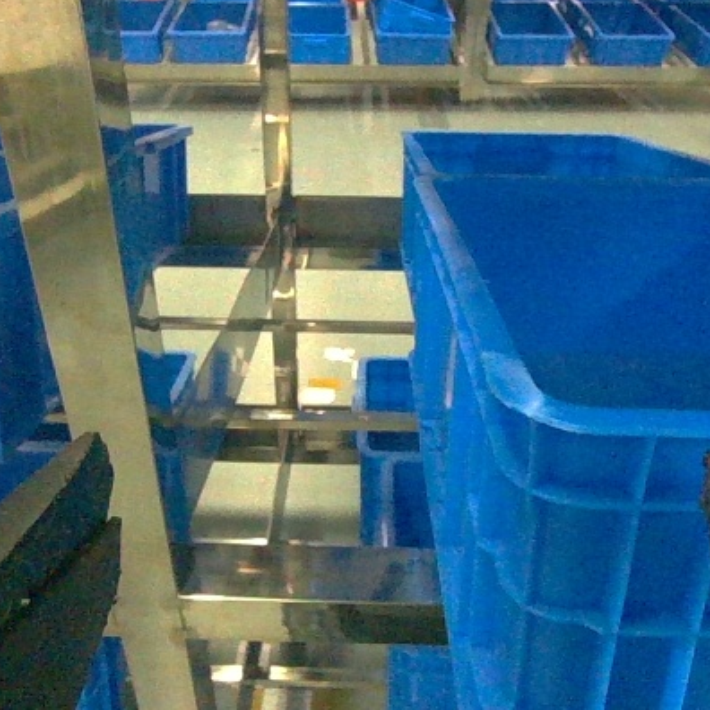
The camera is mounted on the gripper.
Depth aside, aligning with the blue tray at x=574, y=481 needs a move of 6.0 centimetres right and 9.4 centimetres down.
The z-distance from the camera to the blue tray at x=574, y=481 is 22.6 centimetres.
